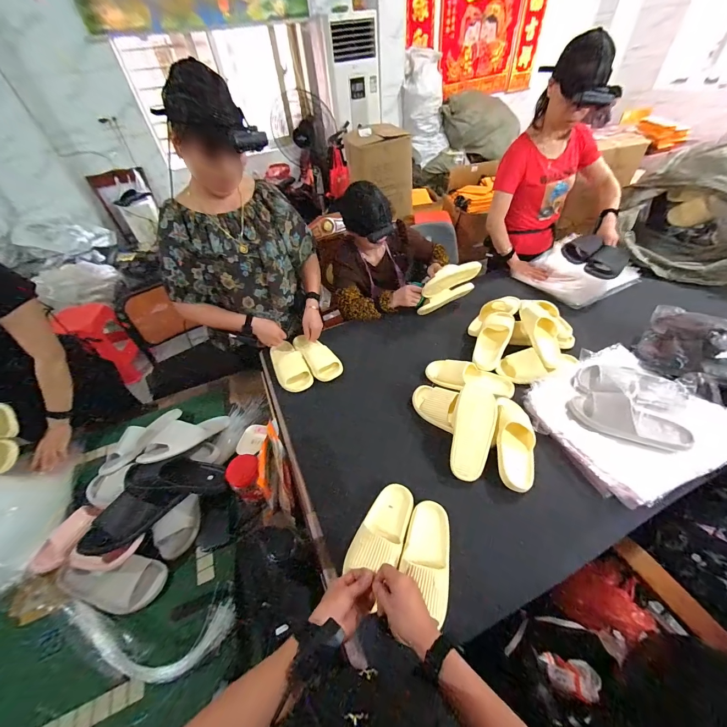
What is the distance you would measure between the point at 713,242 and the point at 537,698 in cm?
172.1

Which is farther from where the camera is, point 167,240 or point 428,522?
point 167,240

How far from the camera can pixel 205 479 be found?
32.67 inches

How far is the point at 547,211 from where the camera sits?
1261 millimetres

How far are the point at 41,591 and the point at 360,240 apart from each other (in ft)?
4.458

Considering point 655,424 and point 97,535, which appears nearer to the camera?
point 97,535

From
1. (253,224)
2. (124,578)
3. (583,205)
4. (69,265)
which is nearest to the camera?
(124,578)

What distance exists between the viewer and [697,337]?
873 millimetres

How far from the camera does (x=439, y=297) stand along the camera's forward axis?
115.0 cm

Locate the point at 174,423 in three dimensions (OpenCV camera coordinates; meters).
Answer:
(-0.558, 0.176, 0.908)

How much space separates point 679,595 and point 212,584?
3.486 feet

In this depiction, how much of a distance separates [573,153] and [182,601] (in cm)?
185.5

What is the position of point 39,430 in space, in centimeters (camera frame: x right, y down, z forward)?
(-95.5, 19.9, 90.9)

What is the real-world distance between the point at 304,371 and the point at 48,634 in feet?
2.655

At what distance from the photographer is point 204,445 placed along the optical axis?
921 millimetres

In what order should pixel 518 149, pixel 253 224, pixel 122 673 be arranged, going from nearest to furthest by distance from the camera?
pixel 122 673 → pixel 253 224 → pixel 518 149

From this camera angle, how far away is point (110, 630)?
65.2 centimetres

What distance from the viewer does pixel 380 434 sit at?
0.901 m

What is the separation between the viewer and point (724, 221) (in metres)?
1.212

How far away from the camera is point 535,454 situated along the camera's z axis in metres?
0.774

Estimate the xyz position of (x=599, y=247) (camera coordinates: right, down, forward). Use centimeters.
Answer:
(86.6, -42.5, 113.2)

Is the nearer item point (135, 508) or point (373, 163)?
point (135, 508)

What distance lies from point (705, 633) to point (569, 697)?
314mm
